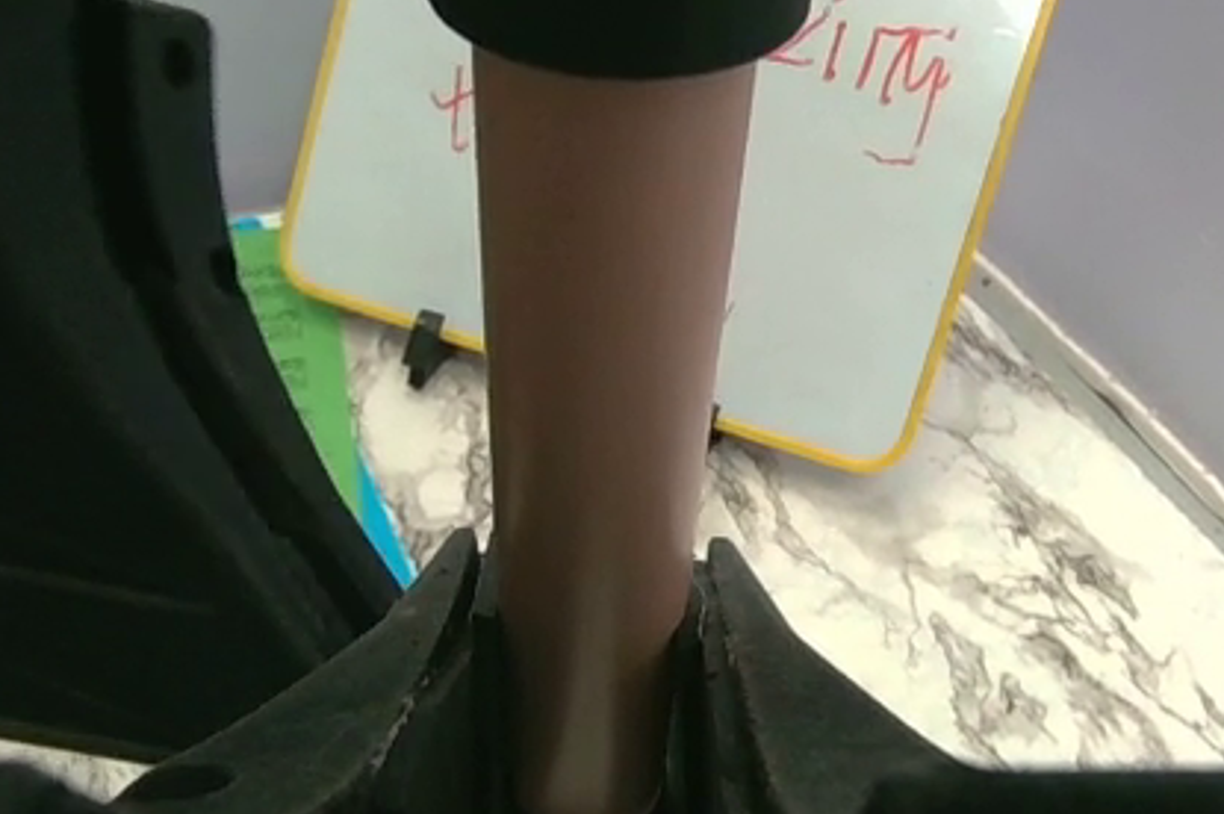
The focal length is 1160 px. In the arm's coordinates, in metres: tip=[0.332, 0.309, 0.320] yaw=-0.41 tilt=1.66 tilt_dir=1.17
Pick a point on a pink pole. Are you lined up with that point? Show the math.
Pink pole: pixel (588, 367)
Spot straight below the gripper: below the picture
Offset right in the picture: about -0.006 m
Offset up in the picture: about -0.027 m, after correcting for the viewing angle (in raw pixels, the point is above the landing spot)
Picture right, in the arm's axes = (cos(yaw), sin(yaw)) = (cos(-0.41), sin(-0.41)) = (0.917, -0.399)
Picture up, in the arm's axes = (-sin(yaw), cos(yaw)) = (0.399, 0.917)
Move = offset right * picture right + offset up * picture up = -0.006 * (0.917, -0.399) + (-0.027) * (0.399, 0.917) = (-0.016, -0.022) m
Goal = tip + move = (0.332, 0.309) + (-0.016, -0.022) = (0.316, 0.287) m
Distance to move = sqrt((-0.016)^2 + (-0.022)^2) = 0.027 m
Lined up (within 0.02 m)? 0.027 >= 0.02, so no
